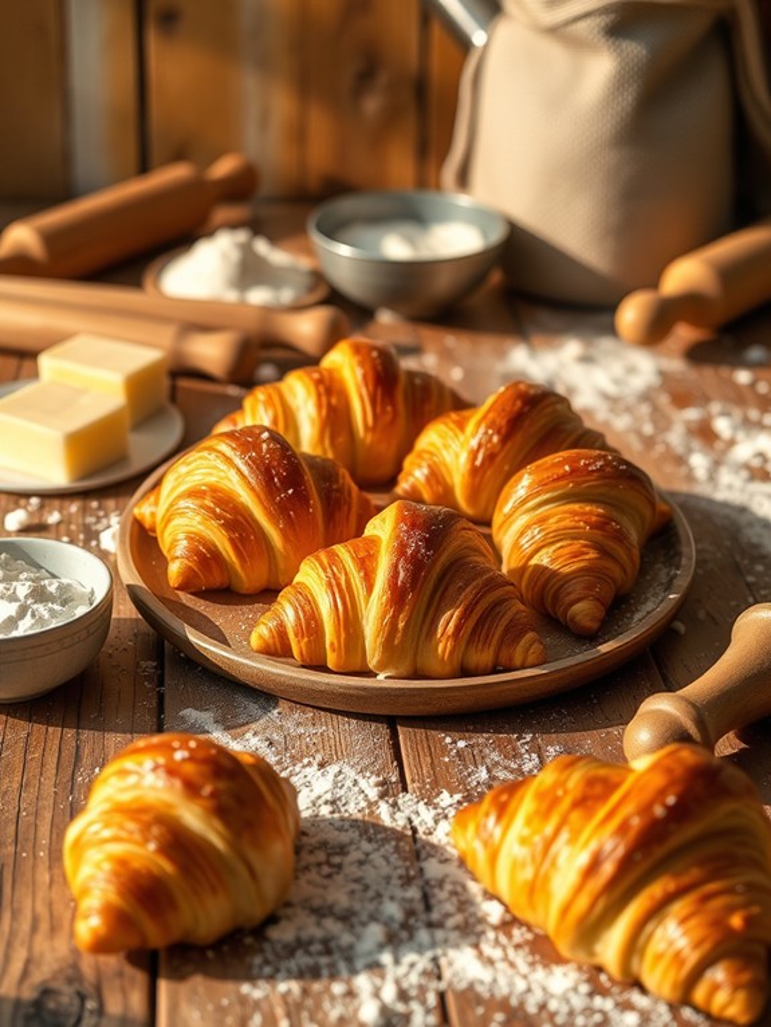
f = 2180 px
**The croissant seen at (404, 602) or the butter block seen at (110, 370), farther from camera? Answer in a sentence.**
The butter block is farther.

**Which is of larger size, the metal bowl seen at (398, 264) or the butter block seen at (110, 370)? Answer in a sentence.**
bigger is the metal bowl

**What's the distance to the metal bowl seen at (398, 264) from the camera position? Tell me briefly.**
Roughly 58.0 inches from the viewpoint.

